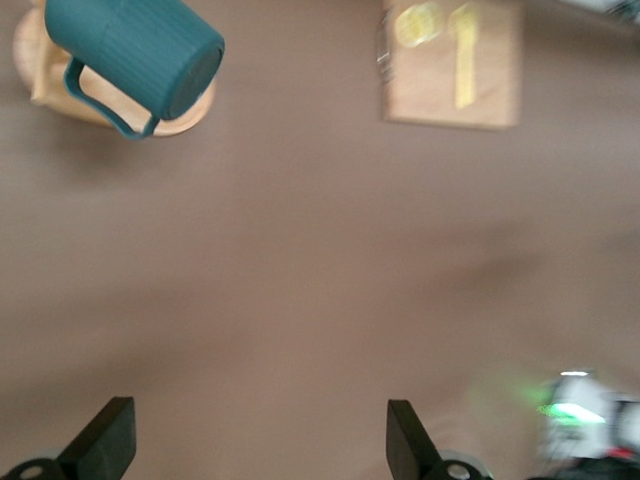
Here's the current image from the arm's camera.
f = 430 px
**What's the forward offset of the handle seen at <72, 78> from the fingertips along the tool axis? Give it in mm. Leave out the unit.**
177

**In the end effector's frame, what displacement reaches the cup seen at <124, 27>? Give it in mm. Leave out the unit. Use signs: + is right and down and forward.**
[-96, -192, 123]

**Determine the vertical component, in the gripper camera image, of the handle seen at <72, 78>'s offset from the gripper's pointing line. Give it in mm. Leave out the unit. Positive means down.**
-176

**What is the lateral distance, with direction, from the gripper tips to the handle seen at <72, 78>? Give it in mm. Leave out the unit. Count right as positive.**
-157

